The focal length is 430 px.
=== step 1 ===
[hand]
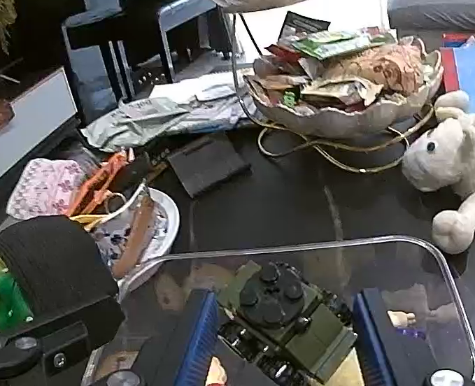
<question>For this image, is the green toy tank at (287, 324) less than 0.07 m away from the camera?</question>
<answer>no</answer>
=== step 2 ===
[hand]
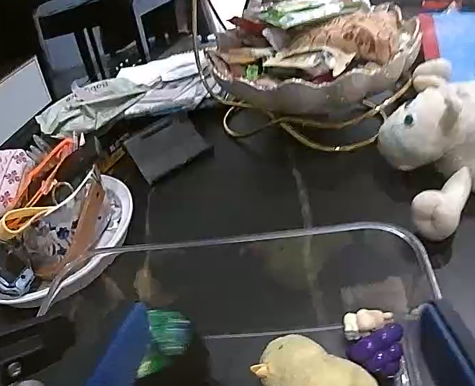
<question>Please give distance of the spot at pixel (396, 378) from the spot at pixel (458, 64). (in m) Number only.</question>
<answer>0.387</answer>
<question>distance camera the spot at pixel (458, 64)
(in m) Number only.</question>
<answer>0.461</answer>
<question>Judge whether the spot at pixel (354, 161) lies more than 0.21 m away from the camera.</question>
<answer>yes</answer>
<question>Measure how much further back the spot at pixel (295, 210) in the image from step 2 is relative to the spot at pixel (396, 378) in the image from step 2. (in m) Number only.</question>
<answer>0.170</answer>
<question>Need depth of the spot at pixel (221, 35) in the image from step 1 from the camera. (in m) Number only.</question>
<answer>2.658</answer>
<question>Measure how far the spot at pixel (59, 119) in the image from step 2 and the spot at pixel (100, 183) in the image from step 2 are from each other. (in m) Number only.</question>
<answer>0.135</answer>
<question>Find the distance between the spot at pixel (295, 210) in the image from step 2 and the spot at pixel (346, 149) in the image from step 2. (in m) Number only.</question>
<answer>0.121</answer>
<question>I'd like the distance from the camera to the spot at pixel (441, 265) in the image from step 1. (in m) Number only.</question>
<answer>0.266</answer>
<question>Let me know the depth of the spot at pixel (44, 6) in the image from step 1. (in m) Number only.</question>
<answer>1.525</answer>
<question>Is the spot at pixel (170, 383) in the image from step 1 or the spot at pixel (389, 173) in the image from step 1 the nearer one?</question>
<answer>spot at pixel (170, 383) in the image from step 1</answer>
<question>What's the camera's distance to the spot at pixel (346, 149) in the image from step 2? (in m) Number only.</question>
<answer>0.497</answer>
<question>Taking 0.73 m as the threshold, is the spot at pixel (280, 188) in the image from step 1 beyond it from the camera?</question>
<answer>no</answer>
